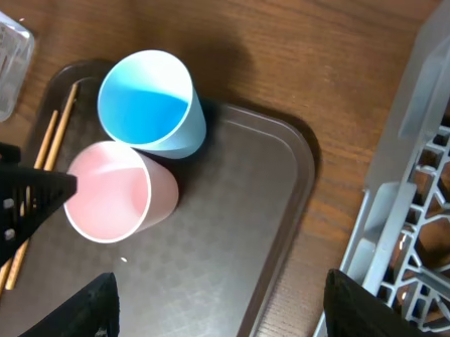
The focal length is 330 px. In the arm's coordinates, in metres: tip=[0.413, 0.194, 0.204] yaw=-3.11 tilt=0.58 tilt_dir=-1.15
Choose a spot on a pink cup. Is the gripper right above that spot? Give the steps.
Pink cup: at (108, 201)
Where the gripper would land: (280, 242)
Offset right in the image ≈ -0.138 m
Offset up in the image ≈ 0.034 m
Image right, in the arm's axes = (cos(yaw), sin(yaw)) = (cos(-3.11), sin(-3.11)) = (-1.000, -0.032)
Image up, in the arm's axes = (-sin(yaw), cos(yaw)) = (0.032, -1.000)
Move = offset right * image right + offset up * image up = -0.138 * (-1.000, -0.032) + 0.034 * (0.032, -1.000) = (0.139, -0.030) m
Goal = tip + move = (0.413, 0.194) + (0.139, -0.030) = (0.552, 0.164) m
Length of the move = sqrt(0.139^2 + (-0.030)^2) = 0.142 m
Lined up (within 0.02 m)? 0.142 >= 0.02, so no
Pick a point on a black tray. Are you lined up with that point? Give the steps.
Black tray: at (197, 273)
Where the gripper would land: (280, 242)
Offset right in the image ≈ -0.078 m
Offset up in the image ≈ -0.032 m
Image right, in the arm's axes = (cos(yaw), sin(yaw)) = (cos(-3.11), sin(-3.11)) = (-1.000, -0.032)
Image up, in the arm's axes = (-sin(yaw), cos(yaw)) = (0.032, -1.000)
Move = offset right * image right + offset up * image up = -0.078 * (-1.000, -0.032) + (-0.032) * (0.032, -1.000) = (0.077, 0.034) m
Goal = tip + move = (0.413, 0.194) + (0.077, 0.034) = (0.490, 0.228) m
Length of the move = sqrt(0.077^2 + 0.034^2) = 0.084 m
Lined up (within 0.02 m)? 0.084 >= 0.02, so no
